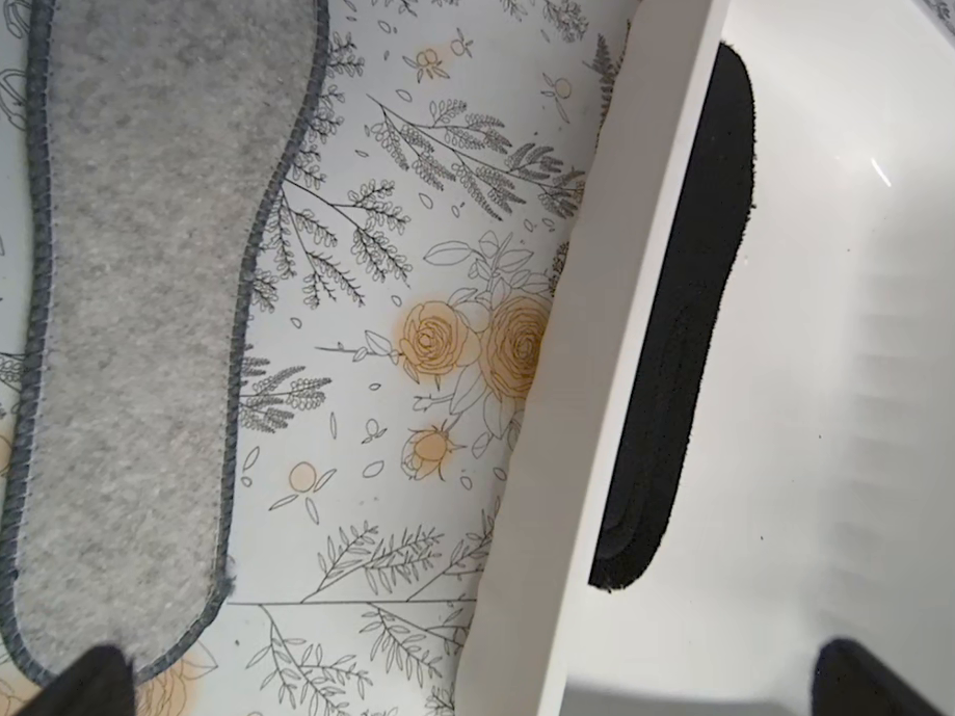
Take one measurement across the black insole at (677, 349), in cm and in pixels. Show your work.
True size ~ 22.6 cm
Endpoints: (618, 589), (747, 71)
Size in the image = sqrt((747 - 618)**2 + (589 - 71)**2) = 534 px
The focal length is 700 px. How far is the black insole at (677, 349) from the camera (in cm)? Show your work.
Depth = focal length * true size / size in the image = 700 * 22.6 / 534 = 29.6 cm
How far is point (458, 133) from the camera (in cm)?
27.0
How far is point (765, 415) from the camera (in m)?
0.354
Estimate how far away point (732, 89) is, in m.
0.326
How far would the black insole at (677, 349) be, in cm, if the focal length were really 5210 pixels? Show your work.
Depth = focal length * true size / size in the image = 5210 * 22.6 / 534 = 220.5 cm
